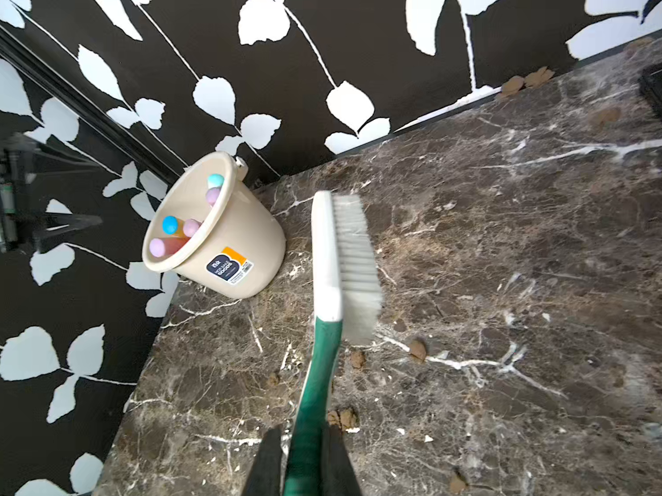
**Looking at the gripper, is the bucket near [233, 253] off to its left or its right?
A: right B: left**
B

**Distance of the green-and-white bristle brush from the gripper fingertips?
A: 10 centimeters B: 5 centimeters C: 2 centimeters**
B

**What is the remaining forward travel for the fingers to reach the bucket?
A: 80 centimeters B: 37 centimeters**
B

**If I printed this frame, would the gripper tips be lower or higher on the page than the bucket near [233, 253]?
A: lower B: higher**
A

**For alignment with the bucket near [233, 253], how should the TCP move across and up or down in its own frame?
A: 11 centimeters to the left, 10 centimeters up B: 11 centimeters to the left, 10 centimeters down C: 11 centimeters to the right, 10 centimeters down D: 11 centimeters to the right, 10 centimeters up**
B

